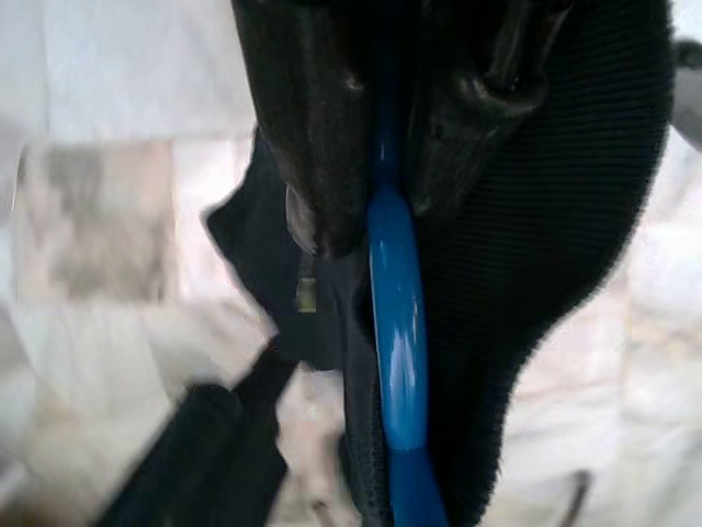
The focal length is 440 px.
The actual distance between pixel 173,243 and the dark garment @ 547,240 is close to 87.8 centimeters.
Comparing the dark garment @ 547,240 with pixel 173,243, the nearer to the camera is the dark garment @ 547,240.
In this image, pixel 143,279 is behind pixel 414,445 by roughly 82.6 centimeters.
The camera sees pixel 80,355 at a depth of 101.2 centimeters.
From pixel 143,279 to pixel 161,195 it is 19.1 centimeters.
